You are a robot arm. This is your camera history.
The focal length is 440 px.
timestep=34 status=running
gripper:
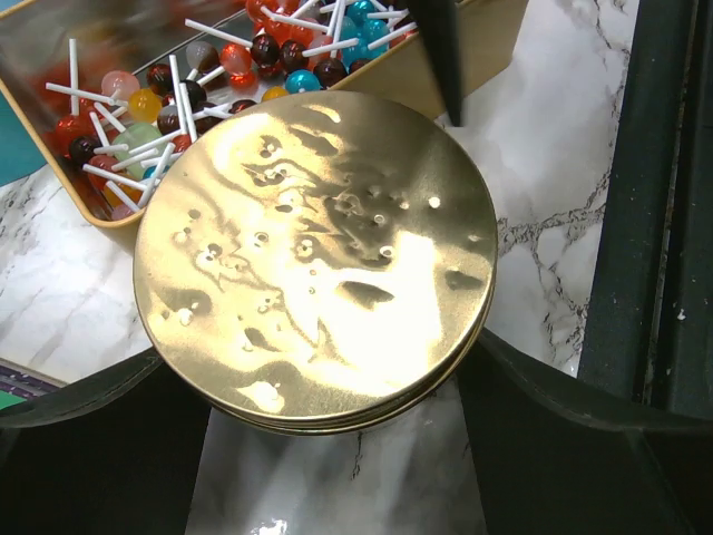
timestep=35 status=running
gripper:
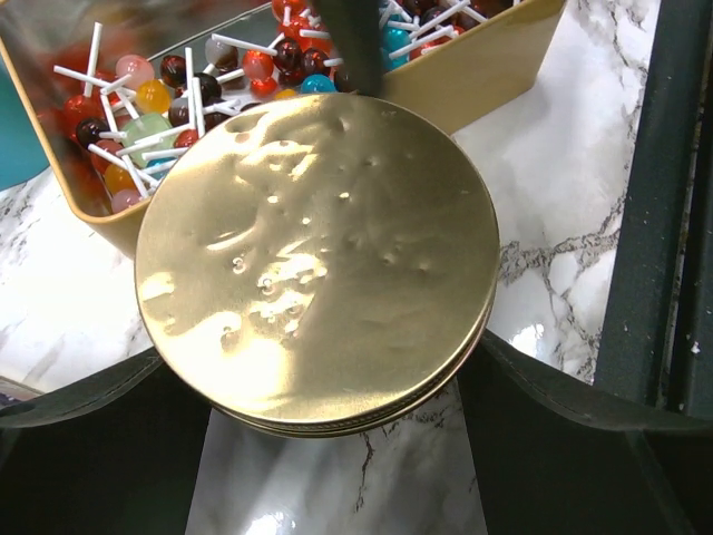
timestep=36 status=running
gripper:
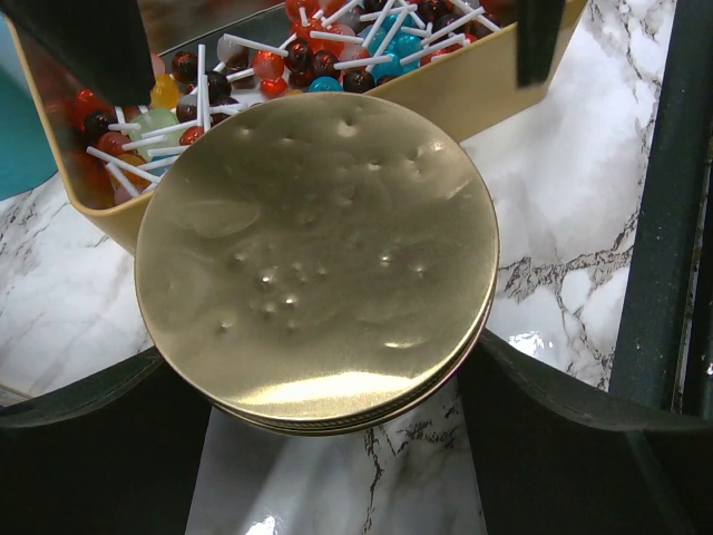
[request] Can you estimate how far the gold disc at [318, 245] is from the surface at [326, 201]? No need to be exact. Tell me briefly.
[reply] About 0.01 metres apart.
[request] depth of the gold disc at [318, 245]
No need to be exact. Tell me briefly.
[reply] The depth is 0.10 metres.
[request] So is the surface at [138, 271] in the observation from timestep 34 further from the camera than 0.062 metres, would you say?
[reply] yes
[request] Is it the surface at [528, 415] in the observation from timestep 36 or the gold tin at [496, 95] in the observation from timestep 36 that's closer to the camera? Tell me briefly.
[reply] The closer one is the surface at [528, 415] in the observation from timestep 36.
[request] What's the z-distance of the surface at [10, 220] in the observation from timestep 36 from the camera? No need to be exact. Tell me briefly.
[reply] Close to 0.18 metres.
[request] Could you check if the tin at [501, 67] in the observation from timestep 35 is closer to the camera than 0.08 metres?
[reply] no
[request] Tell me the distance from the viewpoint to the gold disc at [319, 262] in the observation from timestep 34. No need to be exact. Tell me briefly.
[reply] About 0.09 metres from the camera.
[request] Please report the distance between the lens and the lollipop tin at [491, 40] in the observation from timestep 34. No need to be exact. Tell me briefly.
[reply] Somewhere near 0.18 metres.
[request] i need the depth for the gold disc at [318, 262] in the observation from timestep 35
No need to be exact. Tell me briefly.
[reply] About 0.09 metres from the camera.
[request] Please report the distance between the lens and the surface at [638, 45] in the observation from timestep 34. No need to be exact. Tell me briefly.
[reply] 0.21 metres.
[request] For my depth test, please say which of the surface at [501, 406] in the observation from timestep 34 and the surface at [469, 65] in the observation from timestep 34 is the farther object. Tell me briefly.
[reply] That would be the surface at [469, 65] in the observation from timestep 34.
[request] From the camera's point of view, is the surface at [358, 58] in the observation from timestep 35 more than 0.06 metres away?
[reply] yes
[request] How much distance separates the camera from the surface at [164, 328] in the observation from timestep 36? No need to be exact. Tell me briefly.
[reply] It's about 0.09 metres away.
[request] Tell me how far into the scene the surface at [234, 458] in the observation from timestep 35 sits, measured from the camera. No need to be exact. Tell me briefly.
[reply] That's 0.14 metres.
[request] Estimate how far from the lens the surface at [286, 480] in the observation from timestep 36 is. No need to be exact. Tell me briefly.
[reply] Approximately 0.14 metres.
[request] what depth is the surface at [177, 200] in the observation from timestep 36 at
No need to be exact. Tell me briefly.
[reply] Approximately 0.10 metres.
